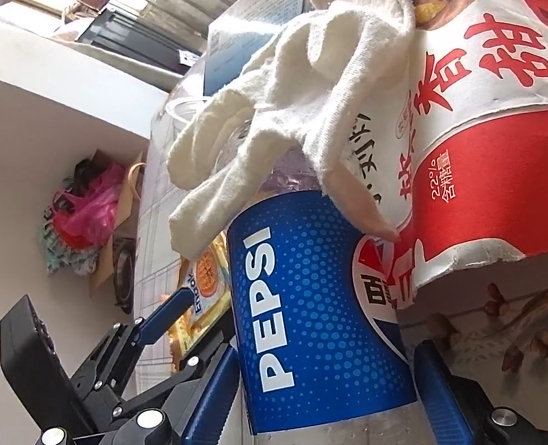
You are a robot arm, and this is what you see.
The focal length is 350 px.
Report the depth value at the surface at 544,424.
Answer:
8.9 cm.
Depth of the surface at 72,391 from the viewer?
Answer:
12.6 cm.
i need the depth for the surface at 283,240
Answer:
11.4 cm.
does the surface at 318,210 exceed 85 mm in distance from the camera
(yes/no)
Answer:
Yes.
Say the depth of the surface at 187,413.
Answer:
7.9 cm.
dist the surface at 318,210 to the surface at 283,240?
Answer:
1.6 cm.
